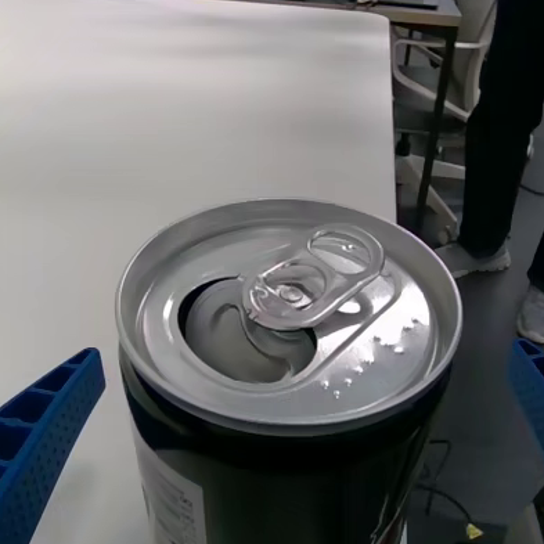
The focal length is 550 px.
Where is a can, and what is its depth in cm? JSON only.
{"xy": [281, 404], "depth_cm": 6.8}
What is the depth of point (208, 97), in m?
0.45
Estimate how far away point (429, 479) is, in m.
1.12
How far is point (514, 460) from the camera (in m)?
1.17
